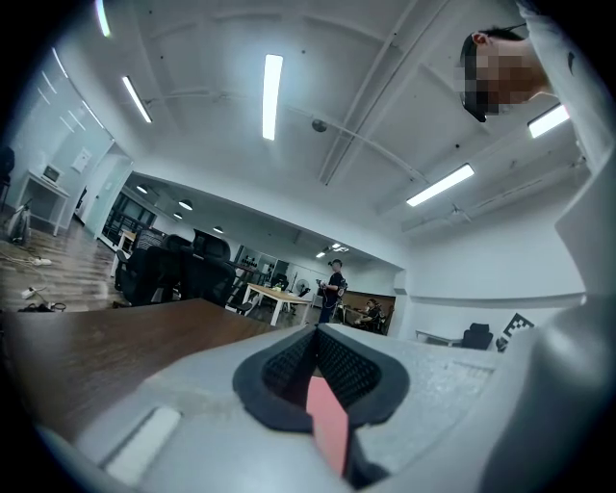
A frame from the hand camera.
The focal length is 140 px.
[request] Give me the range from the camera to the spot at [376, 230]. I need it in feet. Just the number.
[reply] 10.8
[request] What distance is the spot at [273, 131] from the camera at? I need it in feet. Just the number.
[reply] 5.4
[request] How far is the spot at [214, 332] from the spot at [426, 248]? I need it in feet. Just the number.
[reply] 13.2
